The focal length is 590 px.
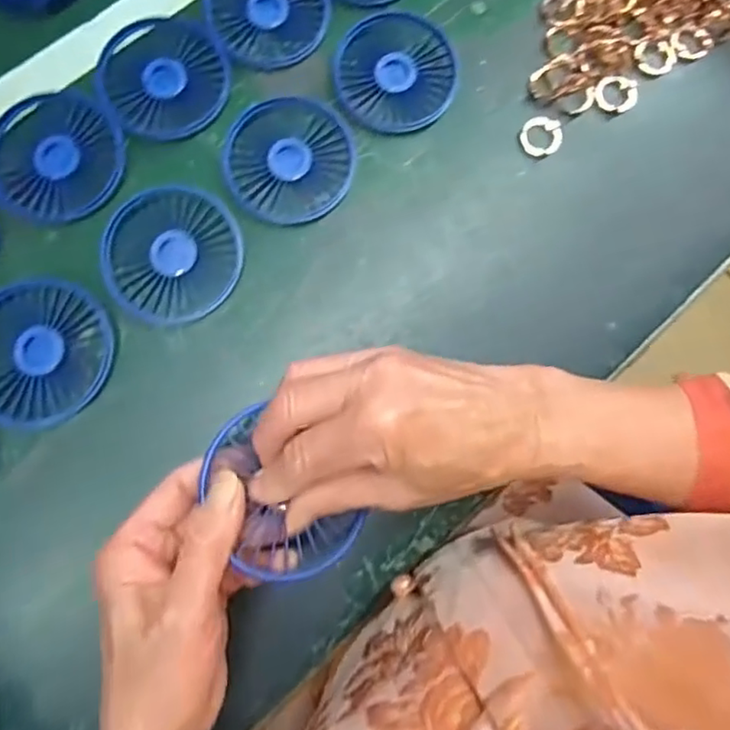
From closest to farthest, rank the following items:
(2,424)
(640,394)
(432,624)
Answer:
(432,624), (640,394), (2,424)

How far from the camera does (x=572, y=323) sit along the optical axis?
40.2cm

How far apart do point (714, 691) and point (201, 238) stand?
1.082ft

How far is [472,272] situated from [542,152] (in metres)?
0.10

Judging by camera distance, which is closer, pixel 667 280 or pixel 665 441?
pixel 665 441

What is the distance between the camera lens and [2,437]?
37.1 centimetres

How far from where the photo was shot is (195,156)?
38.9 cm

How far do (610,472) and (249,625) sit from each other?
0.24 m

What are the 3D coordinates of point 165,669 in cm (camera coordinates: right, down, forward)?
(-8.3, 12.1, 27.5)

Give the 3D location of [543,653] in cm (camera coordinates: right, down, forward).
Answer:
(6.5, 10.0, 24.2)

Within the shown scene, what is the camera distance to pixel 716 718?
8.25 inches

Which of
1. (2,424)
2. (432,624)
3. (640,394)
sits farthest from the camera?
(2,424)

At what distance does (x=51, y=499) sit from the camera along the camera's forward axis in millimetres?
382

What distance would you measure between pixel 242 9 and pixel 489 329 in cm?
28.7

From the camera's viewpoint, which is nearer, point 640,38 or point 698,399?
point 698,399

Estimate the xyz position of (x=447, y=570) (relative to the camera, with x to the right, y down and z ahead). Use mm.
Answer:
(39, 91, 304)

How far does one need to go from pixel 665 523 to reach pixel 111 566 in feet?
0.82

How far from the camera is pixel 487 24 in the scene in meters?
0.40

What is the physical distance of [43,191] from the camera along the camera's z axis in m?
0.37

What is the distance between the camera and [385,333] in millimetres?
395

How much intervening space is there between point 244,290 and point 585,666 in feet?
0.88

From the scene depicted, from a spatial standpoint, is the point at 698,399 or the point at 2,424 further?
the point at 2,424

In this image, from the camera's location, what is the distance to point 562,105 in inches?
15.76
